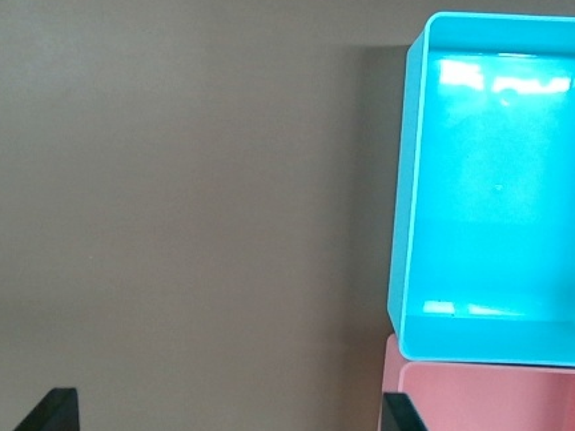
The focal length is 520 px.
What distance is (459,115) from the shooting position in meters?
0.566

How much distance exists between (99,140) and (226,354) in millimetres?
284

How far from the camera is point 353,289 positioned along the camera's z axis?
59.1 cm

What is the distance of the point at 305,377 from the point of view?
60.5 cm

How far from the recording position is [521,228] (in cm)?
58.6

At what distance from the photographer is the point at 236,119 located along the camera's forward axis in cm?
56.1

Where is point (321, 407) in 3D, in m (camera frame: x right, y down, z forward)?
(0.040, 0.228, 0.610)

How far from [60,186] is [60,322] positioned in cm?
15.9

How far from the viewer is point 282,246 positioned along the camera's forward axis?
58.2 centimetres

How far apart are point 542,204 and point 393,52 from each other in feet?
0.778

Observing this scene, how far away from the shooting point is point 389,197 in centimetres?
57.7

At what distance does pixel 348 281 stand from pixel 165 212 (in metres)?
0.220

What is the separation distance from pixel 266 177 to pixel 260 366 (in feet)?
0.725

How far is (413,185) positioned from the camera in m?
0.481

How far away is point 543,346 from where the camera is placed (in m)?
0.531

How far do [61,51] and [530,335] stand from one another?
0.591 meters

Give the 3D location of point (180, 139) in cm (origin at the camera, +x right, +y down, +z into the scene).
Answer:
(-11.8, -8.4, 56.2)

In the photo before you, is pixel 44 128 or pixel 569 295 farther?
pixel 569 295

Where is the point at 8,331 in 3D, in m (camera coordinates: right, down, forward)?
(-0.327, 0.137, 0.588)
